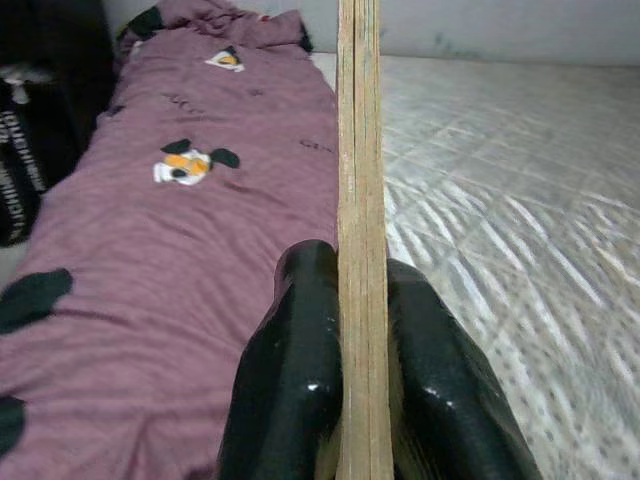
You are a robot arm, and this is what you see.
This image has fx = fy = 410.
From the camera, how far is the surface at (32,452)?
Options: 28.7 cm | 17.1 cm
=> 28.7 cm
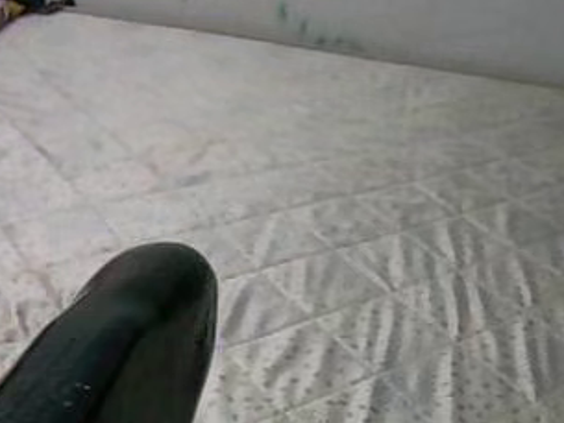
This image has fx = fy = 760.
From the camera, how far is the surface at (150,143)?
Options: 107.0 cm | 52.2 cm | 219.4 cm
=> 107.0 cm
